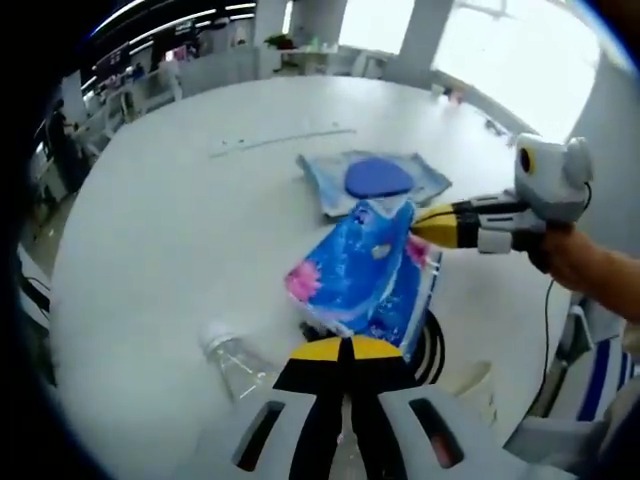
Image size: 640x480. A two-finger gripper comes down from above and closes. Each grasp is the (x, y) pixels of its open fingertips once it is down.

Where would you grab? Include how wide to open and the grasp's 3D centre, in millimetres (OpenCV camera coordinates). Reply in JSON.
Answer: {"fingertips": [[215, 326], [236, 366]], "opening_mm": 39, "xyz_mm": [-93, 81, 142]}

